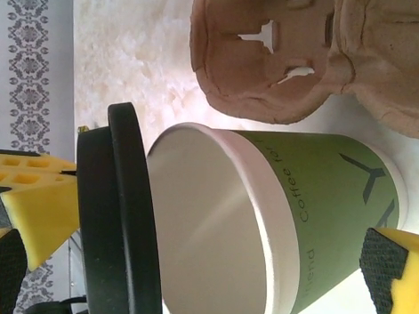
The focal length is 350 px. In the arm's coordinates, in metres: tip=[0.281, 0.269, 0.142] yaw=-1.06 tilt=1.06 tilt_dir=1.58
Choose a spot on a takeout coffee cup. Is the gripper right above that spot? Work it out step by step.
Takeout coffee cup: at (325, 208)
Where the gripper would land: (290, 221)
Gap right in the picture ≈ 0.000 m
Gap up in the picture ≈ 0.001 m
Picture right, in the arm's axes = (cos(yaw), sin(yaw)) = (cos(-1.06), sin(-1.06)) = (0.489, -0.872)
Picture up, in the arm's axes = (-sin(yaw), cos(yaw)) = (0.872, 0.489)
Move = gap right × picture right + gap up × picture up = 0.000 × (0.489, -0.872) + 0.001 × (0.872, 0.489) = (0.001, 0.000) m
Target = tip + move = (0.281, 0.269) + (0.001, 0.000) = (0.282, 0.269) m
Distance to move = √(0.001² + 0.000²) = 0.001 m
Lined up (within 0.02 m)? 0.001 < 0.02, so yes
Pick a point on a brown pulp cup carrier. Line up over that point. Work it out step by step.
Brown pulp cup carrier: at (308, 30)
Where the gripper would land: (290, 221)
Gap right in the picture ≈ -0.063 m (measured parallel to the ground, though from here the point appears right of the landing spot)
Gap up in the picture ≈ 0.084 m
Picture right, in the arm's axes = (cos(yaw), sin(yaw)) = (cos(-1.06), sin(-1.06)) = (0.489, -0.872)
Picture up, in the arm's axes = (-sin(yaw), cos(yaw)) = (0.872, 0.489)
Move = gap right × picture right + gap up × picture up = -0.063 × (0.489, -0.872) + 0.084 × (0.872, 0.489) = (0.042, 0.096) m
Target = tip + move = (0.281, 0.269) + (0.042, 0.096) = (0.323, 0.365) m
Distance to move = √(0.042² + 0.096²) = 0.105 m
Lined up before the move (within 0.02 m)? 0.105 ≥ 0.02, so no
